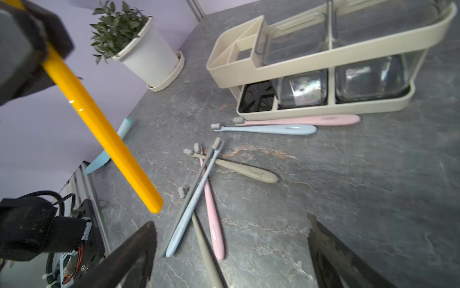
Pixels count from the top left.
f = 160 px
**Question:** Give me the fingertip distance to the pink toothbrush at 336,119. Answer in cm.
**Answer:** Something like 19.8 cm.

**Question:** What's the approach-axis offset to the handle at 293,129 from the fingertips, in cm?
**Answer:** Around 15.7 cm to go.

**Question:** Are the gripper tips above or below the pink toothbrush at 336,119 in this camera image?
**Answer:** In the camera image, the gripper tips are below the pink toothbrush at 336,119.

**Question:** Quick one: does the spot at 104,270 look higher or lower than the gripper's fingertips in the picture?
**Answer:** In the picture, the spot at 104,270 appears lower than the gripper's fingertips.

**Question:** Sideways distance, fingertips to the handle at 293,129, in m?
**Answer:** 0.089 m to the right, roughly.

